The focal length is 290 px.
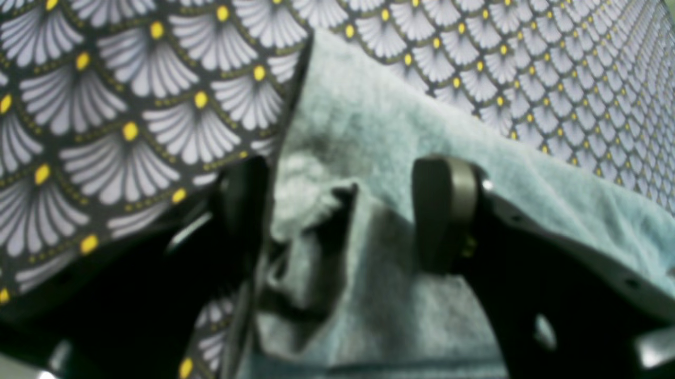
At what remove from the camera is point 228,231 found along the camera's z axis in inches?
3.23

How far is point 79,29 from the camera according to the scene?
9.4 cm

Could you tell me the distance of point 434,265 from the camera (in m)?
0.09

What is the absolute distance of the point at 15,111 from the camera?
0.283 ft

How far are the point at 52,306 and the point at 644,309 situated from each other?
100 millimetres

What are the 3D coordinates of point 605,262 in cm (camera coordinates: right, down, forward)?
(5.3, 1.4, 5.8)

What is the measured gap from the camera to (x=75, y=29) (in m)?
0.09

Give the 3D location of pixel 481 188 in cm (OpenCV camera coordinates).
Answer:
(4.0, -0.1, 8.2)

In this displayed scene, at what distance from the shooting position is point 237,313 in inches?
3.62

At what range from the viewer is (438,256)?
0.287ft

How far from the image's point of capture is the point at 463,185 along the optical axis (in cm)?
8.1
